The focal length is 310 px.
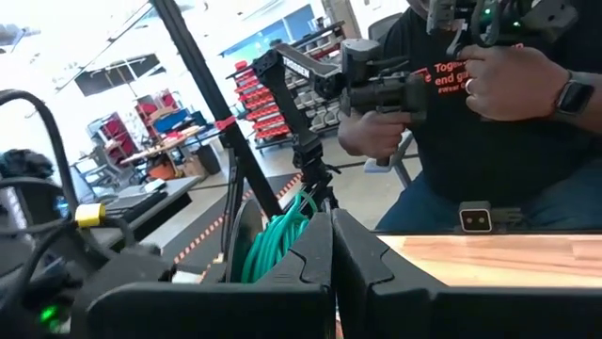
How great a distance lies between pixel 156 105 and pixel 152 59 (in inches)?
29.54

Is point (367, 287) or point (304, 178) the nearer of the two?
point (367, 287)

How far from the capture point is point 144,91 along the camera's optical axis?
15.618 ft

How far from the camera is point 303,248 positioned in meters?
0.075

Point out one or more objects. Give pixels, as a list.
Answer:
- teal-green cord (280, 234)
- person (489, 122)

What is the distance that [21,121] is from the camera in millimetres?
4118

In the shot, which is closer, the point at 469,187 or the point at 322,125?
the point at 469,187

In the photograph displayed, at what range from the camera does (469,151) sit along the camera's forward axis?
0.694 meters

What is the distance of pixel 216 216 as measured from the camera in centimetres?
286.1

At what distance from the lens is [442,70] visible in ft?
2.109

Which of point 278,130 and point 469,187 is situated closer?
point 469,187

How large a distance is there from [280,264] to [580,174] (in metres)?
0.872

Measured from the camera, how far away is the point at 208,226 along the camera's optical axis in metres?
2.712

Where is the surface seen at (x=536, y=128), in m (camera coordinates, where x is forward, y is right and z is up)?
(0.629, 0.486, 0.092)

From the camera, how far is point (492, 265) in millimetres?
450

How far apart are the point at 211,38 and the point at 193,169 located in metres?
2.016

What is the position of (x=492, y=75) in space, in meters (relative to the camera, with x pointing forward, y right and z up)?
(0.389, 0.243, 0.125)

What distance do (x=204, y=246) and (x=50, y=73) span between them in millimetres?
3907
